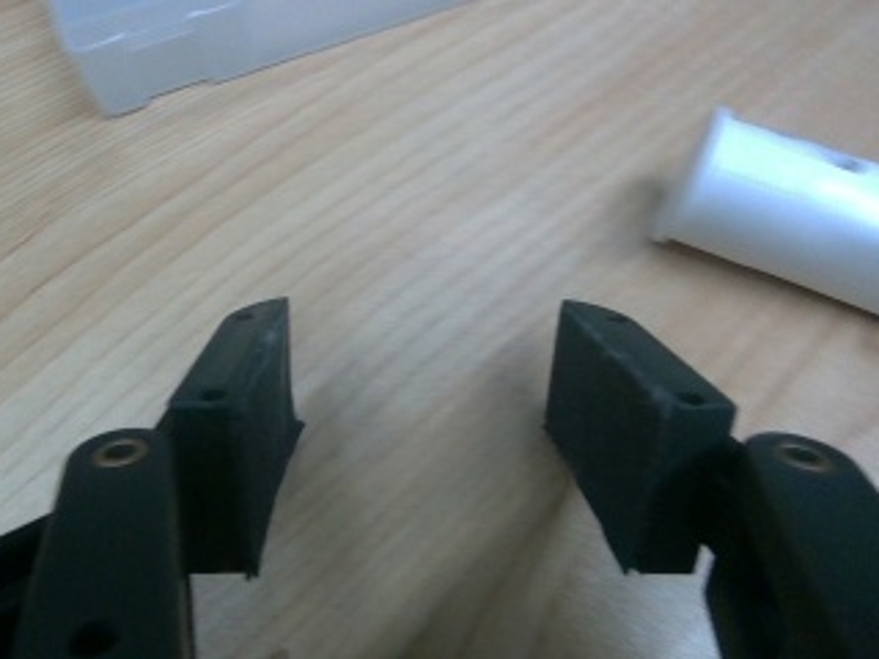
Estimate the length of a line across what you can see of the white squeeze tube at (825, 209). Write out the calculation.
Physical size ≈ 2.3 cm
Endpoints: (800, 283), (844, 156)
Apparent size = √((844 − 800)² + (283 − 156)²) = 134 px
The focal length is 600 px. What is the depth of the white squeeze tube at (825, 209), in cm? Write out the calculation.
Distance from the camera = focal length × physical size / apparent size = 600 × 2.3 / 134 = 10.3 cm
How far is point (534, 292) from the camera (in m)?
0.122
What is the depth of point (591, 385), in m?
0.082
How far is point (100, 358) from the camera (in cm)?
11.9
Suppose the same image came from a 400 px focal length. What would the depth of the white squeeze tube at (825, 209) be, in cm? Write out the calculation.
Distance from the camera = focal length × physical size / apparent size = 400 × 2.3 / 134 = 6.9 cm
